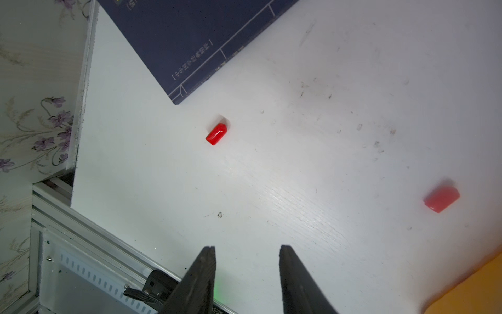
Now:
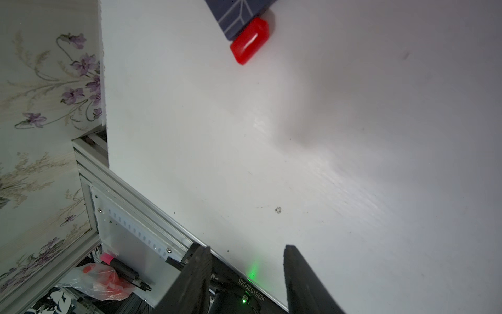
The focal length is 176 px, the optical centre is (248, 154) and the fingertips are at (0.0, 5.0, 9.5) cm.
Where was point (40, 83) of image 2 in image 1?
[18, 134]
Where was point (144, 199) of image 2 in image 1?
[106, 232]
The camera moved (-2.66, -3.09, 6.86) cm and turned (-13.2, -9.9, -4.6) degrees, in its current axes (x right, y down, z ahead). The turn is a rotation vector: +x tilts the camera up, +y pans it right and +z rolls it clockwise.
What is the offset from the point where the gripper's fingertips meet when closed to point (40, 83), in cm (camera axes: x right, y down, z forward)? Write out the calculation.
Match in image 1: (18, 134)
Lens distortion: small
Corrected for the turn = (18, 134) rotated by (13.2, 9.9, 4.6) degrees = (79, 83)
Disparity in x = 79 - 40 = 39 px
Pixels from centre = 79 - 248 = -169 px
Depth = (focal length · move right - pixels from centre · move ahead) / disparity = (176 · (-2.66) - (-169) · 6.86) / 39 = (-468.16 - (-1159.34)) / 39 = 691.18 / 39 = 17.7 cm
Right of the camera ≈ -21.0 cm
Down from the camera ≈ -6.8 cm
Offset = (right, down, depth) - fingertips = (-21.0, -6.8, 17.7) - (0.0, 5.0, 9.5) = (-21.0, -11.8, 8.2) cm
Is that point where the fingertips would close? no
